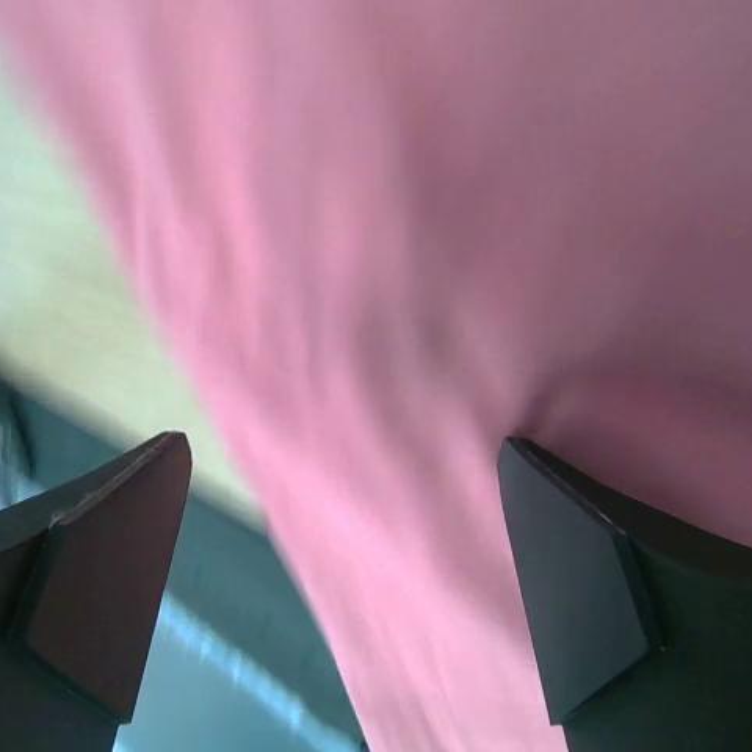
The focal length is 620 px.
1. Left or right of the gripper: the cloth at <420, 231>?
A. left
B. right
B
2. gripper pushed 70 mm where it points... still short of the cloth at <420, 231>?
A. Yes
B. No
B
